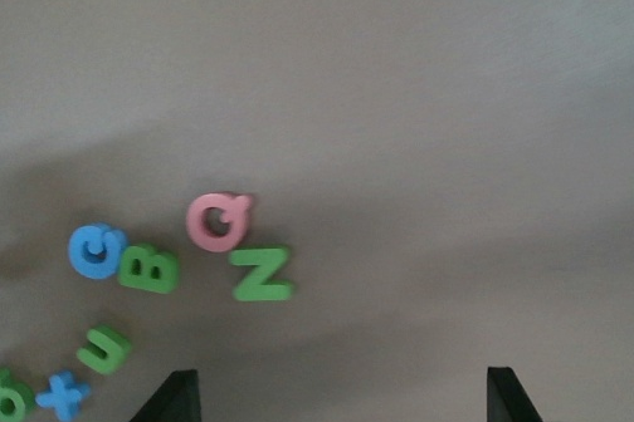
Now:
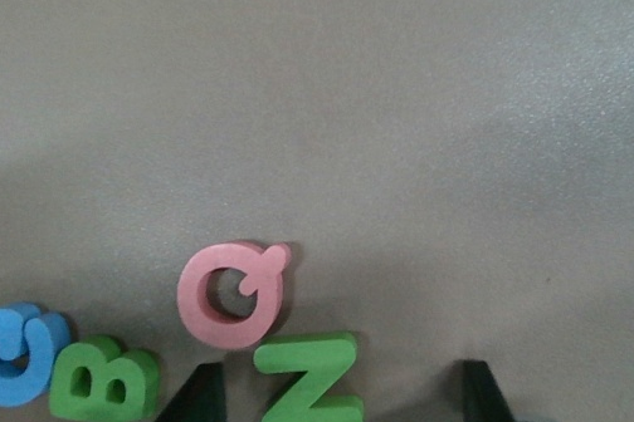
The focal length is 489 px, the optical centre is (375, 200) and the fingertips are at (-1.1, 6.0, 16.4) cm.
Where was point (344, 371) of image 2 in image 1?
[280, 266]
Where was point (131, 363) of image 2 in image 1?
[163, 258]
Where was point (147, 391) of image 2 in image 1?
[172, 274]
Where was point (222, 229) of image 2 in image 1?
[212, 184]
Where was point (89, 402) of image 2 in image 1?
[141, 278]
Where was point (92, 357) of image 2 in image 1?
[141, 254]
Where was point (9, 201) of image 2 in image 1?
[90, 165]
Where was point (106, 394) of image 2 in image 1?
[150, 274]
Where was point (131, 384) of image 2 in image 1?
[163, 270]
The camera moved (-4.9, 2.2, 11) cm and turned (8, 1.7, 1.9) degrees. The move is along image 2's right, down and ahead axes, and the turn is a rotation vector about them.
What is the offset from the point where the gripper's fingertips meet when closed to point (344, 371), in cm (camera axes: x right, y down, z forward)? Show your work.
Match in image 1: (280, 266)
Lens distortion: small
With the camera's turn undone = (280, 266) rotated by (-8, -1.7, -1.9) degrees = (265, 342)
Shift in x = 265 - 344 = -79 px
Pixels from centre = 265 - 375 = -110 px
Depth = (focal length * move right - pixels from centre * move ahead) / shift = (489 * (-4.9) - (-110) * 11) / (-79) = (-2396.1 - (-1210)) / (-79) = -1186.1 / (-79) = 15.0 cm
Right of the camera = (x - centre x) * depth / focal length = (344 - 375) * 15.0 / 489 = -1.0 cm
Down from the camera = (y - centre y) * depth / focal length = (371 - 200) * 15.0 / 489 = 5.2 cm
Offset = (right, down, depth) - fingertips = (-1.0, 5.2, 15.0) - (-1.1, 6.0, 16.4) = (0.1, -0.8, -1.4) cm
Would the fingertips close on that exact spot? yes
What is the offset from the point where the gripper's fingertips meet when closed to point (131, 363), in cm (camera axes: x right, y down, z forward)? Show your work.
Match in image 1: (163, 258)
Lens distortion: small, but the point shifts too little to triangulate reliably
Depth ≈ 15.0 cm
Right of the camera ≈ -7.6 cm
Down from the camera ≈ 5.1 cm
Offset = (right, down, depth) - fingertips = (-7.6, 5.1, 15.0) - (-1.1, 6.0, 16.4) = (-6.5, -0.9, -1.4) cm
Would the fingertips close on that exact spot? no
